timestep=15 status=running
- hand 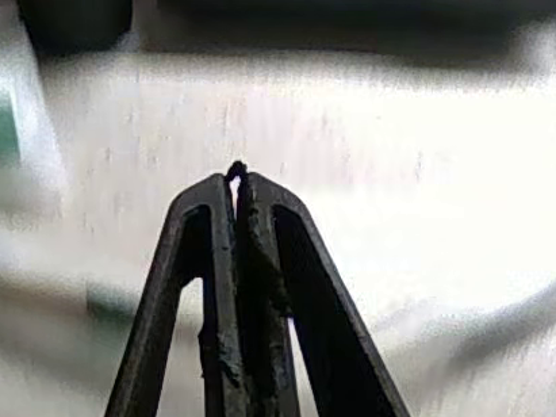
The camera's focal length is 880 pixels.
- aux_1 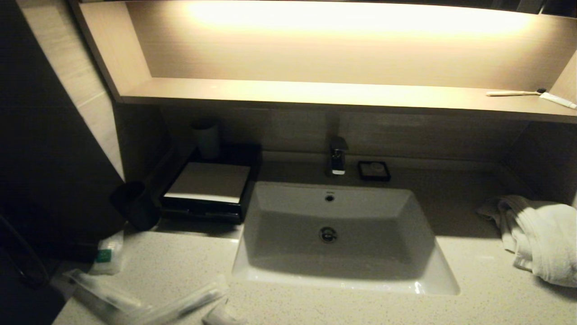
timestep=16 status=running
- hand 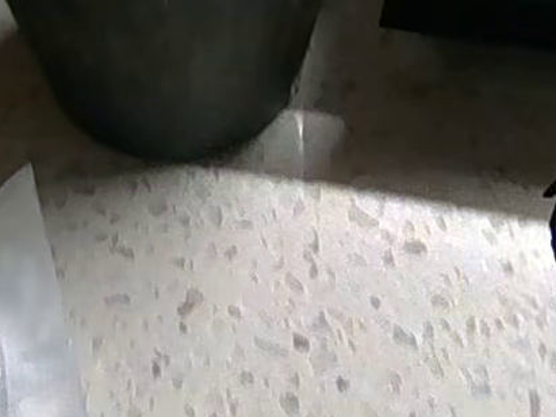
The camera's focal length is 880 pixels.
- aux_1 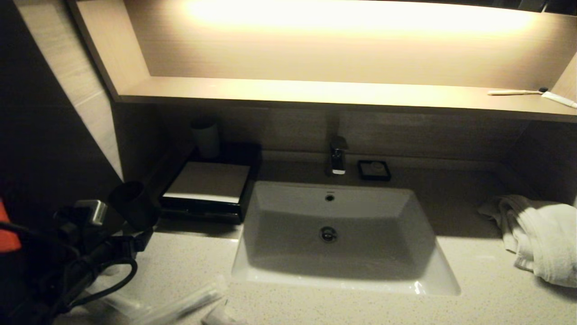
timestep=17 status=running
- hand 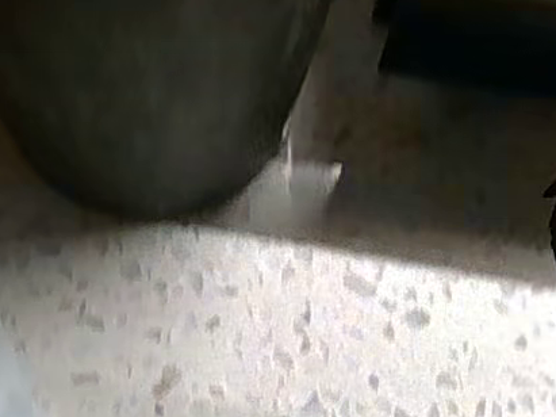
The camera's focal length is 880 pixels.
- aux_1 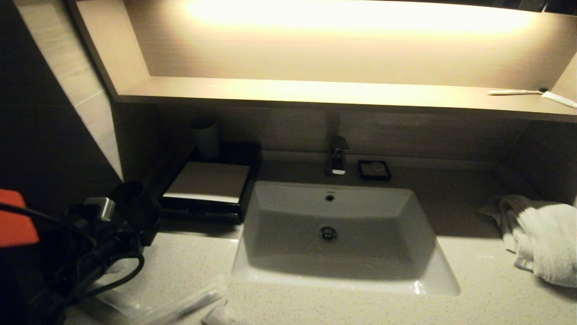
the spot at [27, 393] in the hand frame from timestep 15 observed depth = 0.330 m.
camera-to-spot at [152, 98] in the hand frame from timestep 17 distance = 0.122 m.
